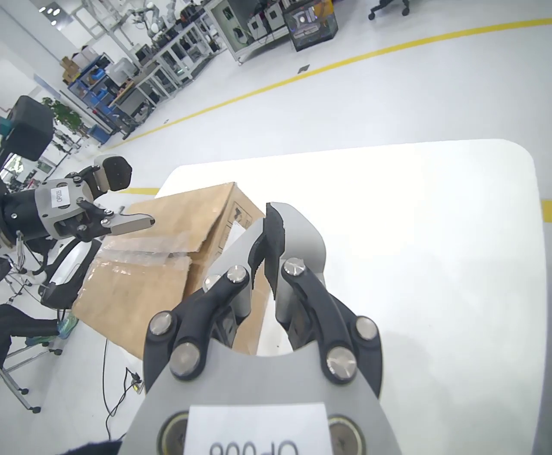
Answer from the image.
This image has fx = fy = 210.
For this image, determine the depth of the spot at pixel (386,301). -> It's about 0.27 m away.
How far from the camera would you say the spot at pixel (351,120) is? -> That's 1.37 m.
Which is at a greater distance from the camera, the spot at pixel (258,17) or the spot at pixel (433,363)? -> It would be the spot at pixel (258,17).
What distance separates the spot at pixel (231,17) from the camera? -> 2.72 m, roughly.
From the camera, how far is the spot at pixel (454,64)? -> Close to 1.17 m.
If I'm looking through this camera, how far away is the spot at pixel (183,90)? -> It's about 4.11 m away.
